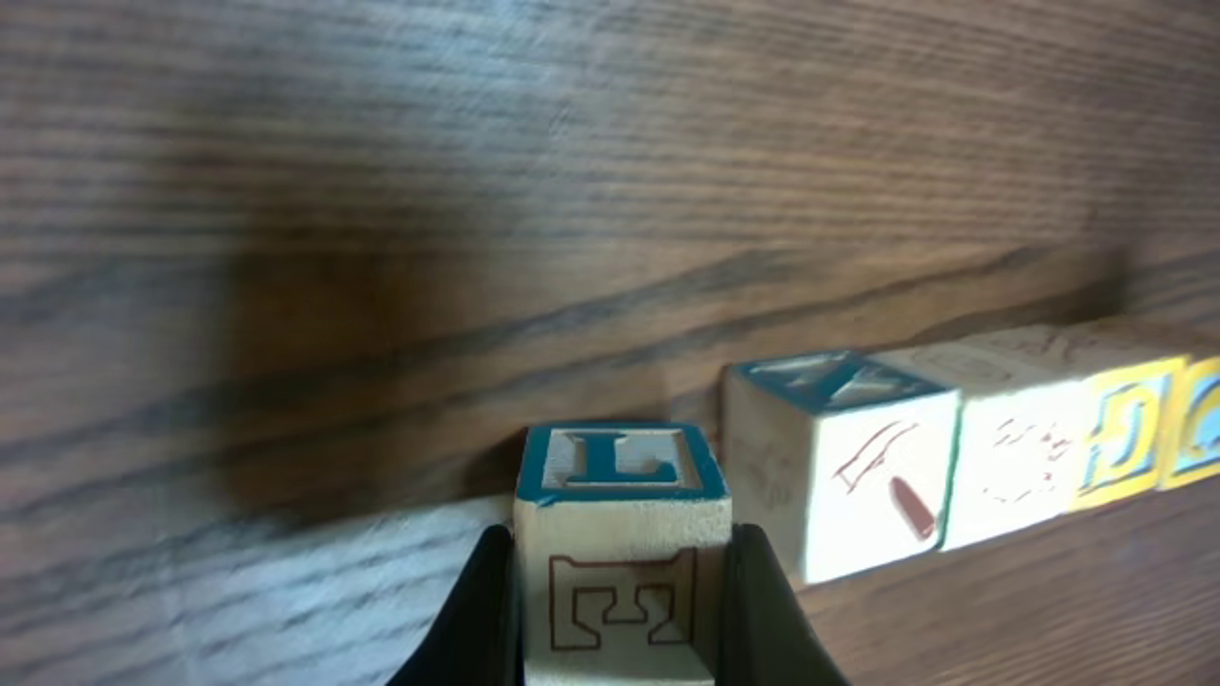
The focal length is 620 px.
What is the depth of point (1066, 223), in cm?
14.4
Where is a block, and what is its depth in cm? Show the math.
Location: (620, 507)
Edge pixels: (519, 554), (723, 554)
Size in pixels = 723 − 519 = 204 px
Physical size ≈ 2.8 cm
Distance from the camera = focal length × physical size / size in pixels = 620 × 2.8 / 204 = 8.5 cm
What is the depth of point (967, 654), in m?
0.172
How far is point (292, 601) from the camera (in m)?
0.102
